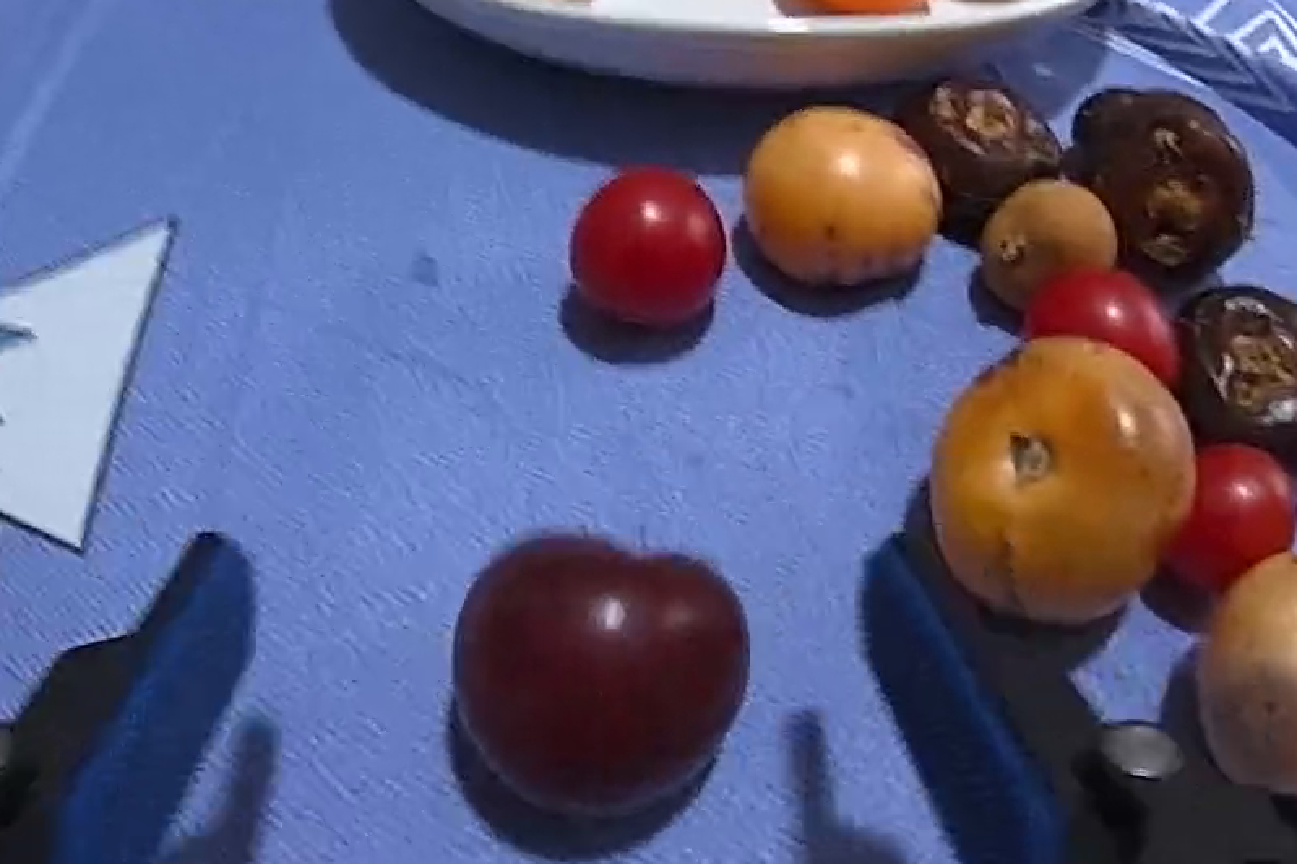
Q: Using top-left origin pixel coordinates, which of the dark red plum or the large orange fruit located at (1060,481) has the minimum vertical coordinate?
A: the large orange fruit
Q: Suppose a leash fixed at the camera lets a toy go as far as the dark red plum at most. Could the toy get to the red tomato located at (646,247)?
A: no
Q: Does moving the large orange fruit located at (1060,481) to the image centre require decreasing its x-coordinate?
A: yes
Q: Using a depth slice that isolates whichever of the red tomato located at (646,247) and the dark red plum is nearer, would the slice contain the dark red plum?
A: yes
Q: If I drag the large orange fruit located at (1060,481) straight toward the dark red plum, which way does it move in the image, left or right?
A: left
